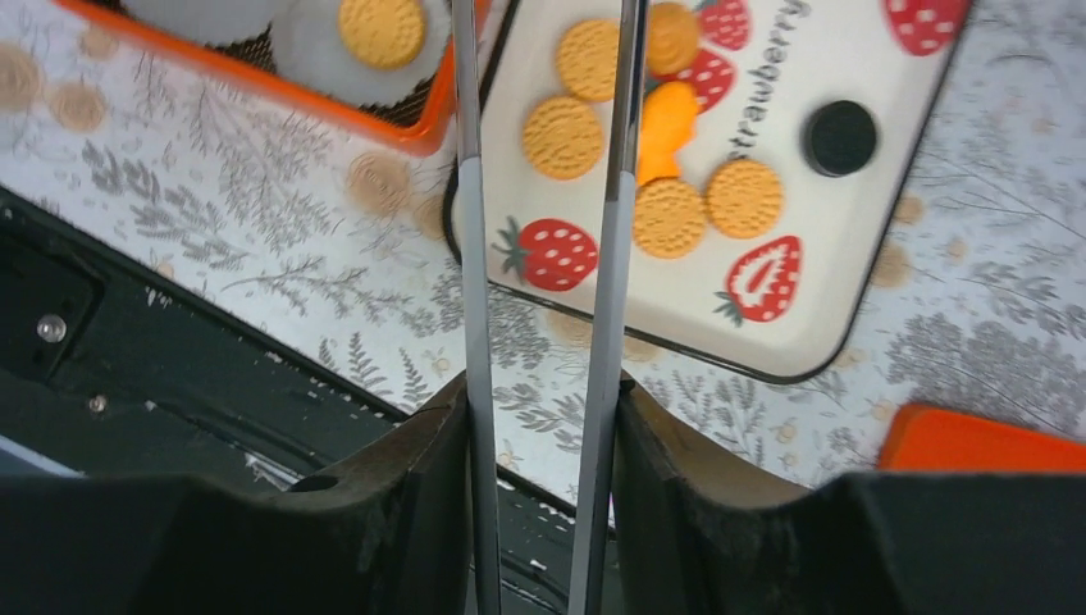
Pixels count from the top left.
In the real world, how wide is the black cookie at [839, 131]?
About 0.046 metres
From where this photo was taken, how far away is the strawberry tray at [812, 76]?
About 0.345 metres
I need the actual distance from the strawberry tray at [812, 76] to the black cookie at [839, 131], not the on-screen one.
About 0.040 metres
What's the camera's distance to the black cookie at [839, 131]?
About 0.339 metres
